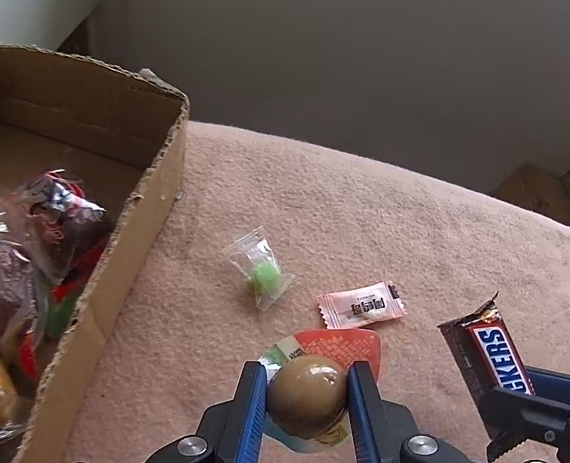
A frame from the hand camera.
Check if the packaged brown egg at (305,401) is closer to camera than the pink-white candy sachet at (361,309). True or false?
true

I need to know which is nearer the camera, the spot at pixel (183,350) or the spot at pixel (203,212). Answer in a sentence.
Of the spot at pixel (183,350) and the spot at pixel (203,212), the lower depth value goes to the spot at pixel (183,350).

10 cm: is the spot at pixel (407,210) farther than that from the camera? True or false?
true

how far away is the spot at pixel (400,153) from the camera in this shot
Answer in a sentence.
The z-distance from the camera to the spot at pixel (400,153) is 85.1 cm.

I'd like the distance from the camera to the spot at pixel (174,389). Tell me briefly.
The spot at pixel (174,389) sits 16.8 cm from the camera.

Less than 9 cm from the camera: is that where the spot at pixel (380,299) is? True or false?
false

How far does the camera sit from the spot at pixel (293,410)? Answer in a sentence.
Judging by eye, the spot at pixel (293,410) is 10.3 cm from the camera.

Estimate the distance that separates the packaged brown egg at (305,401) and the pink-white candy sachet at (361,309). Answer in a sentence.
Going straight from the packaged brown egg at (305,401) to the pink-white candy sachet at (361,309) covers 11.7 cm.

